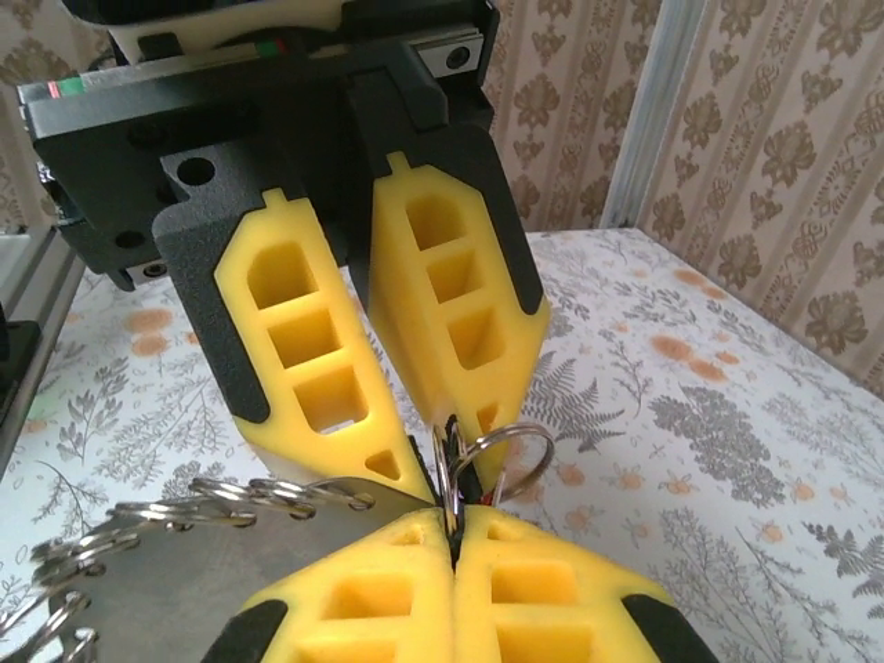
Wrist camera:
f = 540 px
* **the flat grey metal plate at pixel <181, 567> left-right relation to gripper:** left
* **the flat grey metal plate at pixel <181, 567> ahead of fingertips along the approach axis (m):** 0.006
